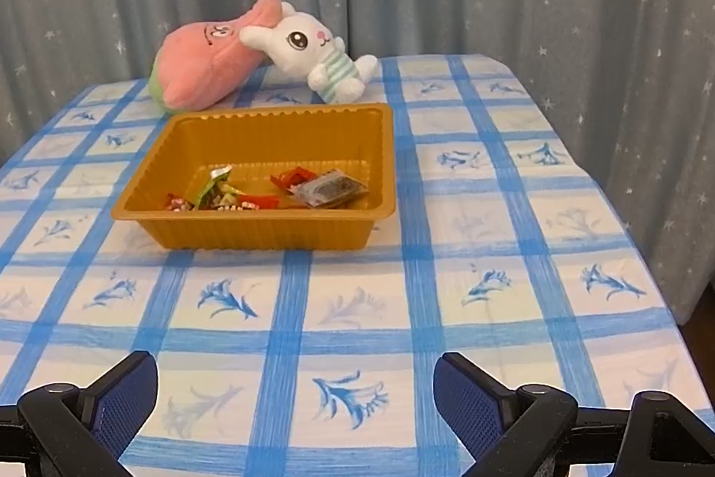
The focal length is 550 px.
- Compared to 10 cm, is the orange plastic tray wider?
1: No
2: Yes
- 2
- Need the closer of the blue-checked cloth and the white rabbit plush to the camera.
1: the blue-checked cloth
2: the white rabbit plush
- 1
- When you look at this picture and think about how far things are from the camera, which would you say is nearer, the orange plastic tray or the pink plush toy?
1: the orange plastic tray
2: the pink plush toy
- 1
